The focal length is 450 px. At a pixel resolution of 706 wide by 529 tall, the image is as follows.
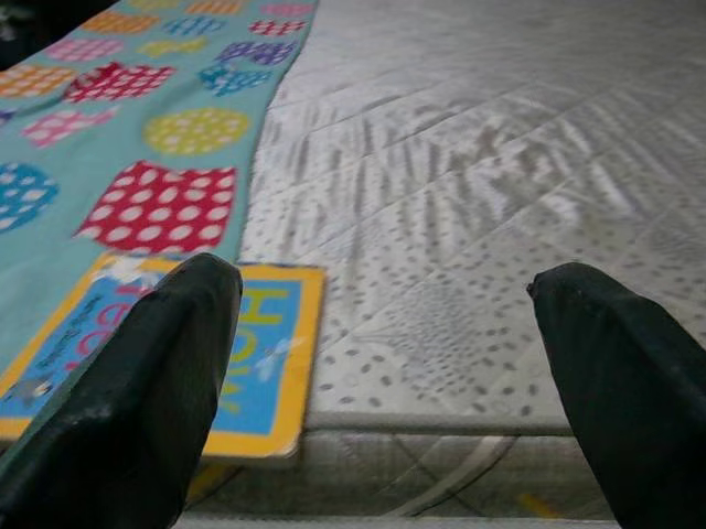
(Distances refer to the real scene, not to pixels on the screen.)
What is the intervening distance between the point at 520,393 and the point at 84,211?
0.435 m

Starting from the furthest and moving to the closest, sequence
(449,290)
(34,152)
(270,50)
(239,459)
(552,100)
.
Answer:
(270,50) → (552,100) → (34,152) → (449,290) → (239,459)

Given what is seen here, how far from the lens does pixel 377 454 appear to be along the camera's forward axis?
0.276m

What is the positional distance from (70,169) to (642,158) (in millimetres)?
682

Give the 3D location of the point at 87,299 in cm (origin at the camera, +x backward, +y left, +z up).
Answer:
(-34.3, 20.6, -3.0)

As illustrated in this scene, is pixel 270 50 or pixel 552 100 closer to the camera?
pixel 552 100

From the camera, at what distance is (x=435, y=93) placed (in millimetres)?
716

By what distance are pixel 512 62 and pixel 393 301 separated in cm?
68.9

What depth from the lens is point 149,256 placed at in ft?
1.282

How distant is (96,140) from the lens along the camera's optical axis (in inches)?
22.04

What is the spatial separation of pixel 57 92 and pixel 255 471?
70.3 centimetres

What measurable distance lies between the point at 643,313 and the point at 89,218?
1.583ft

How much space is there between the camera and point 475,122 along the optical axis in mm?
630

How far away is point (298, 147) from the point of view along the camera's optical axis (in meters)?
0.567

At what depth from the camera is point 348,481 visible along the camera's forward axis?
27.6cm

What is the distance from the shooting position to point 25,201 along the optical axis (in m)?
0.460

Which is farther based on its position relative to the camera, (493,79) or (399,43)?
(399,43)

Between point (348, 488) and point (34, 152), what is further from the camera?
point (34, 152)

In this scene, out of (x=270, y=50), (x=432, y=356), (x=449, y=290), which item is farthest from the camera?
(x=270, y=50)

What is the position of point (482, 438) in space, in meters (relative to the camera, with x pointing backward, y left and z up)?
(-0.278, -0.079, -0.110)

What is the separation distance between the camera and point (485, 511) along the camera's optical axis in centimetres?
28.4

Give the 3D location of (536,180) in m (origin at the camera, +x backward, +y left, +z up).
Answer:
(-0.508, -0.206, 0.092)

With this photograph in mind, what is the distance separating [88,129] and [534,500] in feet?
2.105
